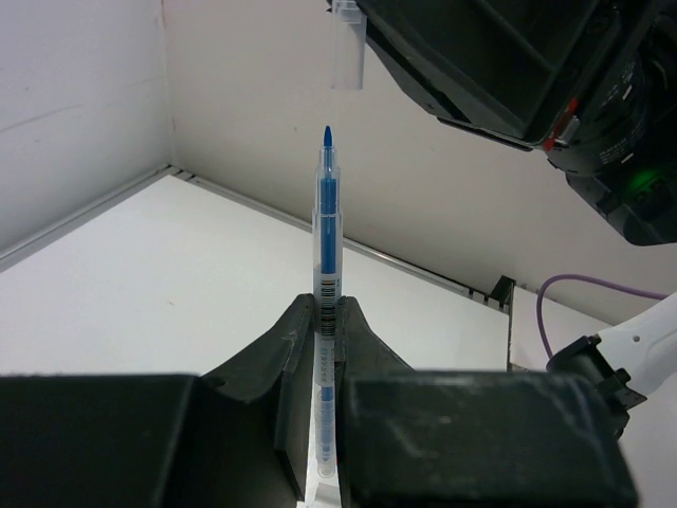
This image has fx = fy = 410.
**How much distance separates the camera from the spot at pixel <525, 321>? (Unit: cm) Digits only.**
70.8

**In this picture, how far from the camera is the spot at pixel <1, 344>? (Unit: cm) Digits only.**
47.6

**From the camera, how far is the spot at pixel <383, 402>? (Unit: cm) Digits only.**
3.4

